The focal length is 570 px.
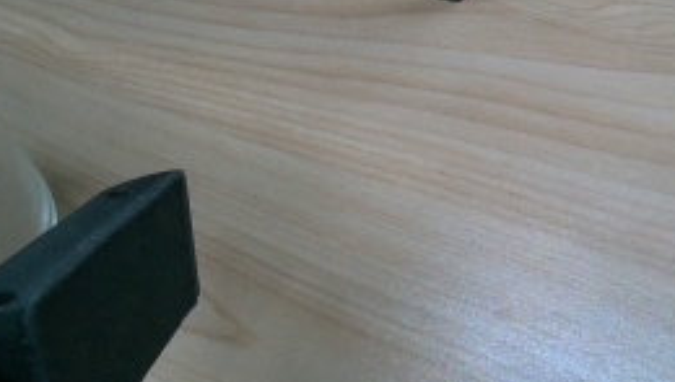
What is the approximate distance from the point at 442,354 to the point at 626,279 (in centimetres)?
3.6

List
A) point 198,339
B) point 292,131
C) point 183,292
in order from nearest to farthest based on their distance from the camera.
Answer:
point 183,292, point 198,339, point 292,131

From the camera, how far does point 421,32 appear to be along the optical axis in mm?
142

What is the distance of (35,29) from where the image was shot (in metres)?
0.152

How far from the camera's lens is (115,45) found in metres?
0.146

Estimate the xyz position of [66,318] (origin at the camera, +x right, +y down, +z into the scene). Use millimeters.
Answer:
(-24, 11, 55)

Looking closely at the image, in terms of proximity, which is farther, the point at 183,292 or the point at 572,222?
the point at 572,222

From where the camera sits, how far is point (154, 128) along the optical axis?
127 mm

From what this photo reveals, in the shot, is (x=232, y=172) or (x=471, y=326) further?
(x=232, y=172)

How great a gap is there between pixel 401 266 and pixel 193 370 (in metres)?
0.037

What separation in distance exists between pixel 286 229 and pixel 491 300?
0.039 metres

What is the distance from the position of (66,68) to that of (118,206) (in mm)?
91

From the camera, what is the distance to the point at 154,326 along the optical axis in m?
0.069

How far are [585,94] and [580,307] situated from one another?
5.5cm

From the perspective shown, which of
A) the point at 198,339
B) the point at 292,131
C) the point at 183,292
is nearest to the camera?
the point at 183,292

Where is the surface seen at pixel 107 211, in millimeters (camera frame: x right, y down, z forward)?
(-25, 2, 65)

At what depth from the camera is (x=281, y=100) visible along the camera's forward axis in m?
0.130

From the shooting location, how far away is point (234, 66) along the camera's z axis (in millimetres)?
138

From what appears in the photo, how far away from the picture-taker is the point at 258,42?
0.470ft

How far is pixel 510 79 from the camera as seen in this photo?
0.421ft

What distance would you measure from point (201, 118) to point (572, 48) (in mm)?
91

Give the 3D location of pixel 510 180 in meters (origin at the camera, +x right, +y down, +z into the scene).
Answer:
(0.035, -0.002, 0.110)
